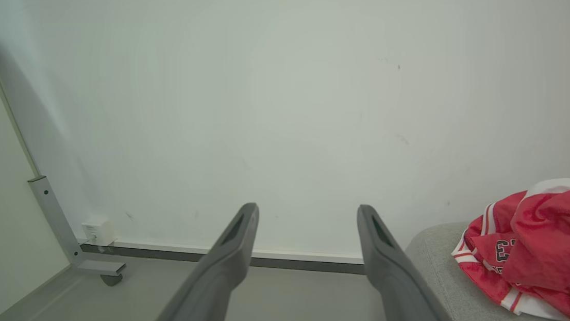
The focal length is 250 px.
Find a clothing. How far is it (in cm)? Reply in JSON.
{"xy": [546, 252], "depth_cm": 22.1}
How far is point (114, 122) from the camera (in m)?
0.72
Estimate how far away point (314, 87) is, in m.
0.59
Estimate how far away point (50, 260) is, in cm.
72.9
